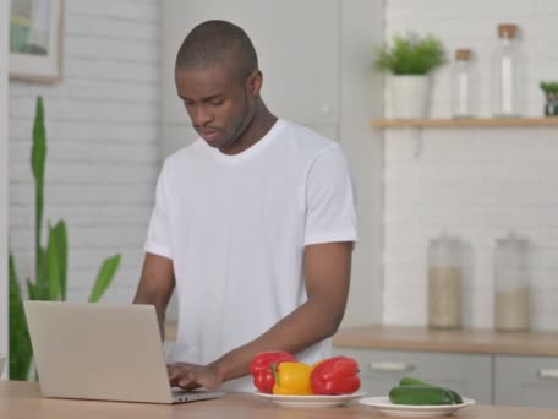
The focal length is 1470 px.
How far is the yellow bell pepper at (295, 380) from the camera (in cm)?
280.3
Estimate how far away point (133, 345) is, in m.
2.88
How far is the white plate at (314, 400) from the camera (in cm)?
278.4
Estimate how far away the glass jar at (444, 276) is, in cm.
553.9
